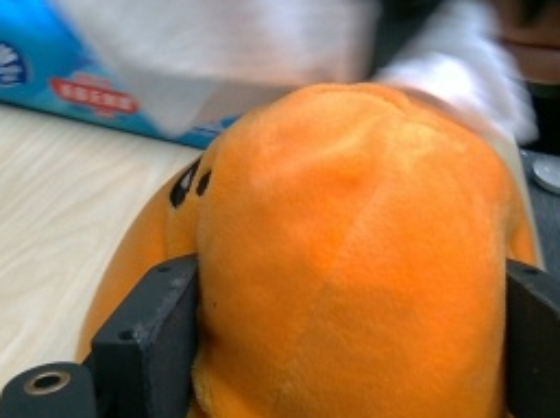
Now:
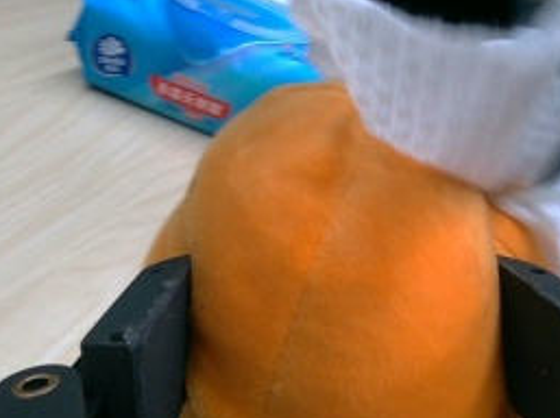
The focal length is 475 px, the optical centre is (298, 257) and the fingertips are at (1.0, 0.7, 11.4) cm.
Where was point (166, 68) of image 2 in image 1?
[64, 68]
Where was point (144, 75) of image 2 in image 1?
[44, 79]
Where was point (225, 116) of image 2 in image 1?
[137, 110]
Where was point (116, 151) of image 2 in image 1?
[29, 165]
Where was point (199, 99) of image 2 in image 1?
[106, 95]
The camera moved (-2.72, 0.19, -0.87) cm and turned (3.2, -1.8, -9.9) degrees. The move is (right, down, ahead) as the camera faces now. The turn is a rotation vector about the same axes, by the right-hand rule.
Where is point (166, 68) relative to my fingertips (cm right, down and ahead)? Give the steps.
Match in image 1: (64, 68)
Lens distortion: small
With the camera's turn undone = (64, 68) rotated by (-3.2, 1.8, 9.9) degrees = (119, 66)
Shift in x = 119 - 166 = -47 px
Pixels from centre = 119 - 298 = -179 px
Depth = (focal length · move right - pixels from centre · move ahead) / shift = (475 · (-2.72) - (-179) · (-0.87)) / (-47) = (-1292 - 155.73) / (-47) = -1447.73 / (-47) = 30.8 cm
Right of the camera = (x - centre x) · depth / focal length = (166 - 298) · 30.8 / 475 = -8.6 cm
Down from the camera = (y - centre y) · depth / focal length = (68 - 257) · 30.8 / 475 = -12.3 cm
From the fingertips = (right, down, depth) - fingertips = (-8.6, -12.3, 30.8) - (1.0, 0.7, 11.4) = (-9.6, -13.0, 19.4) cm
Between the fingers? no
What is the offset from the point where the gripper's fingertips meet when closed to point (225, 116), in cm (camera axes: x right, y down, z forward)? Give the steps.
Match in image 1: (137, 110)
Lens distortion: small
With the camera's turn undone = (137, 110) rotated by (-3.2, 1.8, 9.9) degrees = (181, 116)
Shift in x = 181 - 225 = -44 px
Pixels from centre = 181 - 298 = -117 px
Depth = (focal length · move right - pixels from centre · move ahead) / shift = (475 · (-2.72) - (-117) · (-0.87)) / (-44) = (-1292 - 101.79) / (-44) = -1393.79 / (-44) = 31.7 cm
Right of the camera = (x - centre x) · depth / focal length = (225 - 298) · 31.7 / 475 = -4.9 cm
Down from the camera = (y - centre y) · depth / focal length = (116 - 257) · 31.7 / 475 = -9.4 cm
From the fingertips = (right, down, depth) - fingertips = (-4.9, -9.4, 31.7) - (1.0, 0.7, 11.4) = (-5.9, -10.1, 20.3) cm
Between the fingers? no
